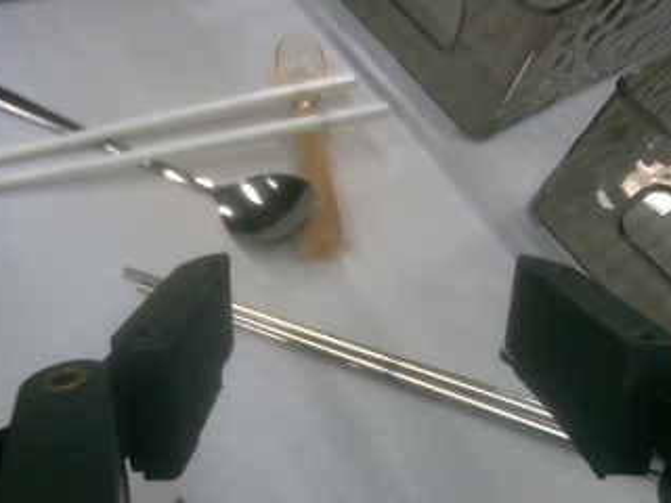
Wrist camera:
(1) Along the viewing direction, how far away is the surface at (x=638, y=229)? Answer in a sentence.
Solution: That's 7.0 in.
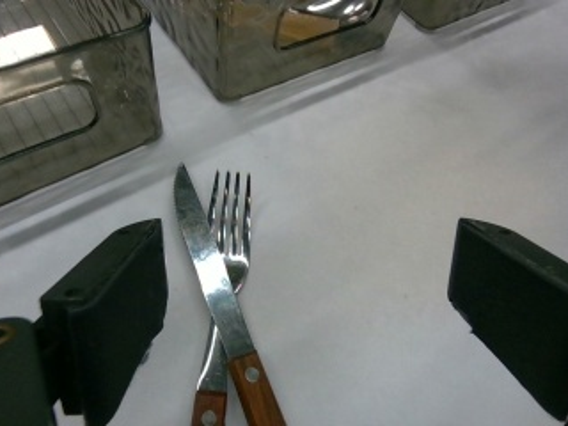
(2) Along the viewing direction, how far away is the surface at (x=295, y=78)? Answer in a sentence.
Solution: That's 10.6 in.
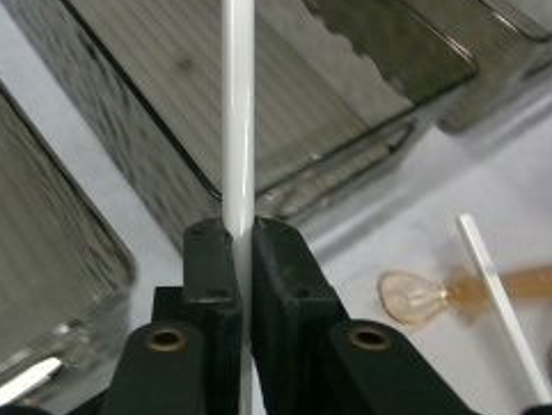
(3) Along the viewing direction, how far away is the surface at (x=216, y=202)? Answer in a sentence.
Solution: That's 7.2 in.
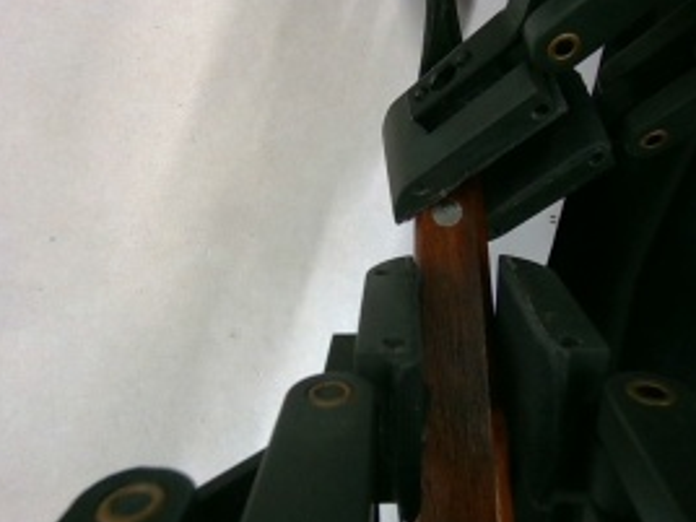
(4) Along the viewing direction, how far away is the surface at (x=125, y=185)? Answer in a sentence.
Solution: That's 6.6 in.
